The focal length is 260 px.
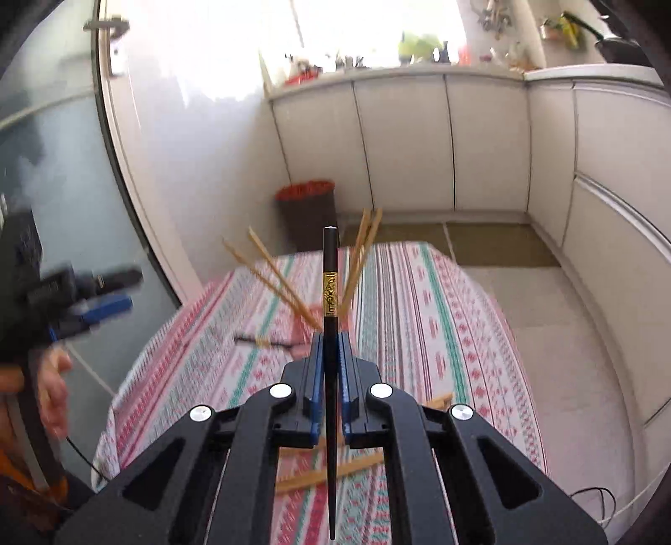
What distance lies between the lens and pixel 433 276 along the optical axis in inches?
18.69

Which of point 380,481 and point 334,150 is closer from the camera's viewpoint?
point 380,481

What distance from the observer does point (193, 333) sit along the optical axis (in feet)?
1.543

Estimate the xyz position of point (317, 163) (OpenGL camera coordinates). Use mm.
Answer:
(-66, 538, -1146)

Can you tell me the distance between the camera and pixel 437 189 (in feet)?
3.519

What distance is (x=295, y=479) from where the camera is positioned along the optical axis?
0.222 meters

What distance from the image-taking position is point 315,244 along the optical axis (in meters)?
1.113

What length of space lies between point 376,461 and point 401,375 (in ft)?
0.404

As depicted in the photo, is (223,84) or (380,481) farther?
(223,84)

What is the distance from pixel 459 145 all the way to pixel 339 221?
706 millimetres

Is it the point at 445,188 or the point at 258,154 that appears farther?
the point at 445,188

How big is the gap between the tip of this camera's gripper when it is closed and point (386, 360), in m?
0.241

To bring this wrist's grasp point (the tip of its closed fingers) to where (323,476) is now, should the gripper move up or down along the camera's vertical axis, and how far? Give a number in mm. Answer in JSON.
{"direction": "down", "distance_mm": 180}

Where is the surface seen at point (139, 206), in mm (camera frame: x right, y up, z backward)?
(-371, 137, -385)

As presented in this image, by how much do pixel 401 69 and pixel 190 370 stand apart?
1.210 metres

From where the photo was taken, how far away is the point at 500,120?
2.560 ft

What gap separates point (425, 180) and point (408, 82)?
0.458 metres

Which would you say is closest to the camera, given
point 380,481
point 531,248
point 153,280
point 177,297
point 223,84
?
point 380,481

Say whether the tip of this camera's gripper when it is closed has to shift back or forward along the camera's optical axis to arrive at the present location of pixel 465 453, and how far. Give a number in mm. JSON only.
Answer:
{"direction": "back", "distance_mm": 82}

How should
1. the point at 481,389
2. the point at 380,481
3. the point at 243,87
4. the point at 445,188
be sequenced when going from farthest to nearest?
the point at 445,188 → the point at 243,87 → the point at 481,389 → the point at 380,481

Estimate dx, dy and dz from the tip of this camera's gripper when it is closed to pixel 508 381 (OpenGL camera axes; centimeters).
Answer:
(22.9, -9.9, -13.0)

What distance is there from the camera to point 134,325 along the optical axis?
390 mm

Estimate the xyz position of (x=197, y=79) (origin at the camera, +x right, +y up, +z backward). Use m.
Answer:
(-0.430, 0.638, -0.567)

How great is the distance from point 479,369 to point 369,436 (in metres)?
0.303

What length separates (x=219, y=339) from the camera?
0.446 meters

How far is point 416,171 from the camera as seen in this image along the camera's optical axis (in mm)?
1049

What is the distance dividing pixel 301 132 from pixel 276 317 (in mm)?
959
